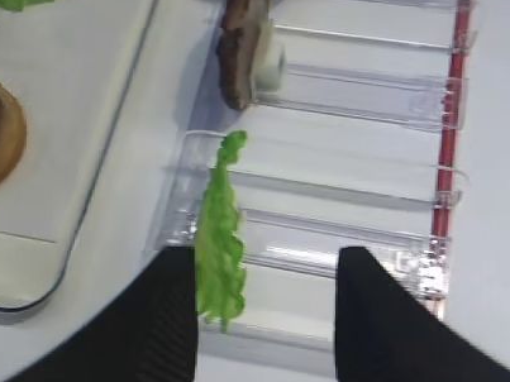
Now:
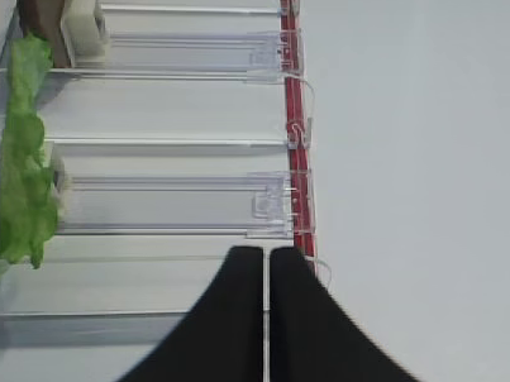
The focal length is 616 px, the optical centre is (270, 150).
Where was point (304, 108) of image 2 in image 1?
[456, 161]
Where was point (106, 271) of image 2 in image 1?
[269, 301]
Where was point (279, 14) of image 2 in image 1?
[449, 51]
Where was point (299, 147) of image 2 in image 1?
[444, 209]
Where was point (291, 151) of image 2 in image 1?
[436, 210]
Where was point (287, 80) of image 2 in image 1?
[445, 131]
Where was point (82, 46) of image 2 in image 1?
[264, 82]
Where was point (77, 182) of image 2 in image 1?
[250, 215]
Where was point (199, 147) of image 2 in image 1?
[355, 194]
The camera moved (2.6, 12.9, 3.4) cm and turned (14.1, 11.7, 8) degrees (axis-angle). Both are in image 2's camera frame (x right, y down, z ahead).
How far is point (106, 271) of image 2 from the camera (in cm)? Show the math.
Match in image 1: (269, 301)
Lens distortion: small
Corrected for the turn = (269, 301) rotated by (-14.1, -11.7, -8) degrees = (170, 488)
Disparity in y = 488 - 271 = 217 px
Pixels from centre = 488 - 150 = 338 px
Depth = (focal length · move down - pixels from centre · move ahead) / disparity = (616 · 12.9 - 338 · 3.4) / 217 = (7946.4 - 1149.2) / 217 = 6797.2 / 217 = 31.3 cm
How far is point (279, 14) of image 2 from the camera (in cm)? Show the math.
Match in image 1: (449, 51)
Lens distortion: small
Corrected for the turn = (449, 51) rotated by (-14.1, -11.7, -8) degrees = (313, 190)
Disparity in y = 190 - 14 = 176 px
Pixels from centre = 190 - 150 = 40 px
Depth = (focal length · move down - pixels from centre · move ahead) / disparity = (616 · 12.9 - 40 · 3.4) / 176 = (7946.4 - 136) / 176 = 7810.4 / 176 = 44.4 cm
